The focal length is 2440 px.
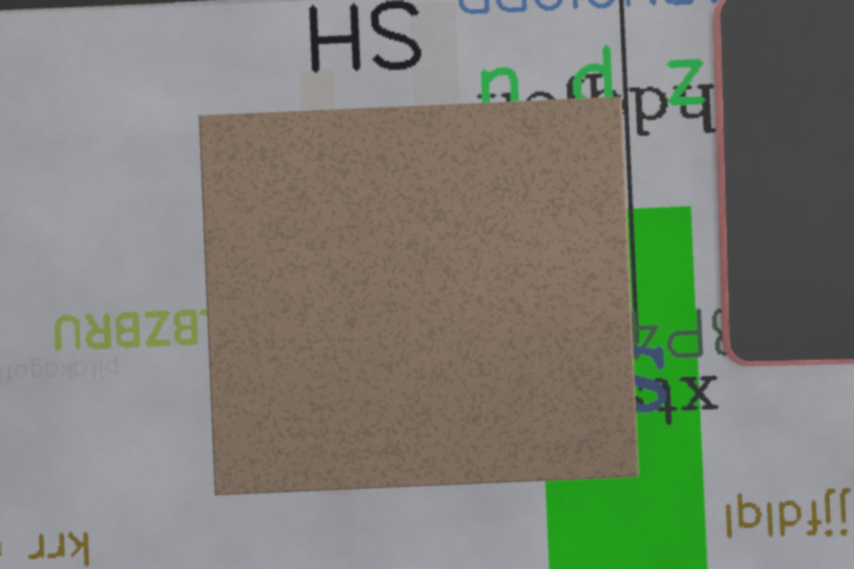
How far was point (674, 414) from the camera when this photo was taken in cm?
100.2

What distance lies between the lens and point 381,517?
3.286ft

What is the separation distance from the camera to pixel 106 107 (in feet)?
3.298

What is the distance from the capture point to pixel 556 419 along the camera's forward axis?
0.952 m

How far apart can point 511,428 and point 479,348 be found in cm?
3.4

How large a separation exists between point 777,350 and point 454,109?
6.61 inches

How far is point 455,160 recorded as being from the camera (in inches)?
37.56

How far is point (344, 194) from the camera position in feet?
3.129

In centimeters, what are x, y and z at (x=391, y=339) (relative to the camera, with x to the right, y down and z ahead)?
(-1.4, 2.1, 95.3)

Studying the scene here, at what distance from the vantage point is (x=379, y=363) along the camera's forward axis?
3.124 feet

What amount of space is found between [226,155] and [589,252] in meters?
0.147

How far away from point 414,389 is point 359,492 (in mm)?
70

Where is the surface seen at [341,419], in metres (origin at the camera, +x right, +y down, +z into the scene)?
(-0.033, 0.052, 0.952)

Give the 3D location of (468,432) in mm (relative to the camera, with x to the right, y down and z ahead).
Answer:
(16, 58, 952)

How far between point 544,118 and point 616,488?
159 millimetres

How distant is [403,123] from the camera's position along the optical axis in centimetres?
95.4

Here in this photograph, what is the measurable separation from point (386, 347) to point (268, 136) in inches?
3.72

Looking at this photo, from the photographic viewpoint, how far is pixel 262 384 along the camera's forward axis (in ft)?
3.124
